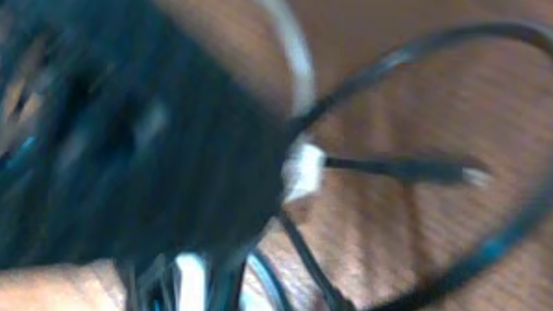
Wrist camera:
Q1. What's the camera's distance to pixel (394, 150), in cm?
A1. 22.3 cm.

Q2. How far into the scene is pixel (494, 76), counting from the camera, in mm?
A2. 220 mm.

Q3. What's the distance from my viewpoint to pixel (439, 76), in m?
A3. 0.226 m.

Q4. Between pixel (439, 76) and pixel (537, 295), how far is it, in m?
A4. 0.079 m.

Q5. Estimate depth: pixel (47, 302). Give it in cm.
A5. 24.9 cm.

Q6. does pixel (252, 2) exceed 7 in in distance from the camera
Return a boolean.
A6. True

